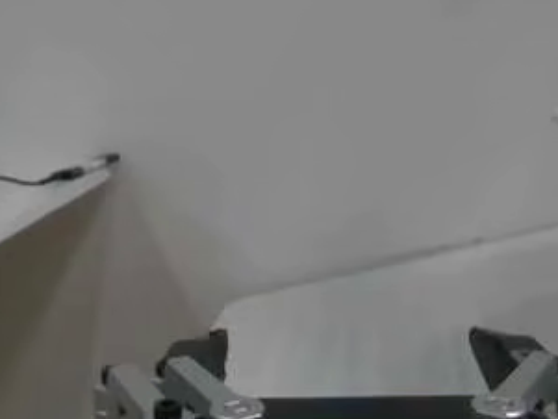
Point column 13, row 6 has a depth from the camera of 75.1 centimeters.
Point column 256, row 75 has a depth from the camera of 71.9 centimeters.
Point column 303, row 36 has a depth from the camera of 69.7 centimeters.
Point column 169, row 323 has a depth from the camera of 83.7 centimeters.
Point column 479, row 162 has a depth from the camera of 70.2 centimeters.
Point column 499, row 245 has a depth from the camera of 70.0 centimeters.
